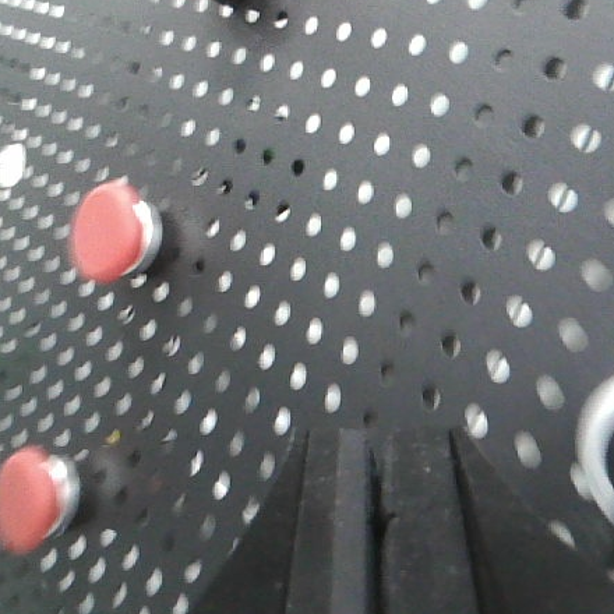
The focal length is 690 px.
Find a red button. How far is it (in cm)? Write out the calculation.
Location: (25, 505)
Edges: (25, 447), (25, 553)
Size in pixels = 553 - 447 = 106 px
Actual size ≈ 4.4 cm
Distance from the camera = focal length × actual size / size in pixels = 690 × 4.4 / 106 = 28.6 cm
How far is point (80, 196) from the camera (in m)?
0.317
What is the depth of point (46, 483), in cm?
29.3
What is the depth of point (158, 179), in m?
0.284
